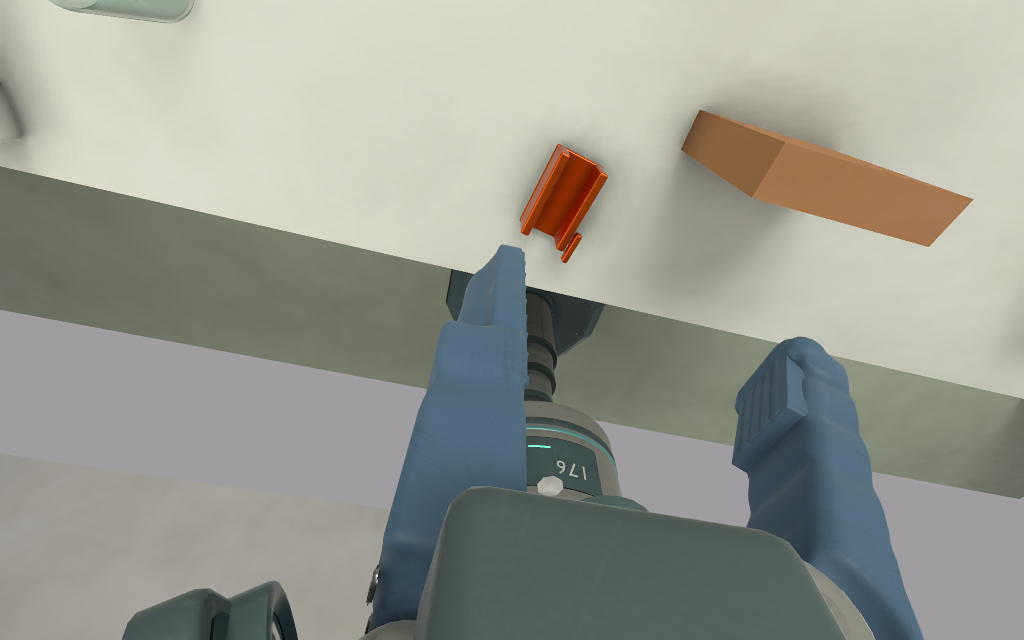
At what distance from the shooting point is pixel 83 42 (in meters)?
0.28

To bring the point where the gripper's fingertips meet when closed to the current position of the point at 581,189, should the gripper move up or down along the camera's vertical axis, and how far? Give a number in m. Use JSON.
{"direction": "up", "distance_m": 0.098}

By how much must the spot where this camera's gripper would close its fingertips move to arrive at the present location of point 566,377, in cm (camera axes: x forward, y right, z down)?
(157.3, 23.7, 26.4)

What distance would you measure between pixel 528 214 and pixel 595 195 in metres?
0.06

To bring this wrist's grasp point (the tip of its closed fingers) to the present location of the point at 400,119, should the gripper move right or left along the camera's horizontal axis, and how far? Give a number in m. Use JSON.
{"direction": "left", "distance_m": 0.089}

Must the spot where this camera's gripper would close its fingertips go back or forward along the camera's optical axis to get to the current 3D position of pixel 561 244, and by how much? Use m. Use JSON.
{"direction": "forward", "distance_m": 0.187}

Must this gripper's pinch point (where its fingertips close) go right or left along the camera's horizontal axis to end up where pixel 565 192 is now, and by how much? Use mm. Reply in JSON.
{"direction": "right", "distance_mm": 44}

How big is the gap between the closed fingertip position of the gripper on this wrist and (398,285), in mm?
1387

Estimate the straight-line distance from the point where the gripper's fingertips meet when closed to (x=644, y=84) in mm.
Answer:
238

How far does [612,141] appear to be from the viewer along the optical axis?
1.041 feet

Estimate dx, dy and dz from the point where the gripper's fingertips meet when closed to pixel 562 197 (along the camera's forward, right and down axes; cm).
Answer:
(18.9, 4.2, -9.3)

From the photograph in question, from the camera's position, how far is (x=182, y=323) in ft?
5.20

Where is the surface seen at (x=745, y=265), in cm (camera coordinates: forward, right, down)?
(37.9, 22.5, -5.2)

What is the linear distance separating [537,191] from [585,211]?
43 mm

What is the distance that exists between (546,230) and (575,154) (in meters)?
0.07

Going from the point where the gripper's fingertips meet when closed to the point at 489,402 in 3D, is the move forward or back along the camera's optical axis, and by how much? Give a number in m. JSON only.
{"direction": "back", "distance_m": 0.075}

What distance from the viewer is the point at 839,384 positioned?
122 millimetres

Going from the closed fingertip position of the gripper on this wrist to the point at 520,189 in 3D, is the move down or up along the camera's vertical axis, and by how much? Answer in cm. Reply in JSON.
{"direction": "up", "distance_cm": 10.0}

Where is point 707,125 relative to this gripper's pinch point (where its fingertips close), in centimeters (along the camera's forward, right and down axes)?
(13.6, 14.1, -12.9)

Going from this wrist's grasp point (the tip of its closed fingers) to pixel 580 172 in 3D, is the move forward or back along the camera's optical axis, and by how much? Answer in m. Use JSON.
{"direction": "forward", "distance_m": 0.177}
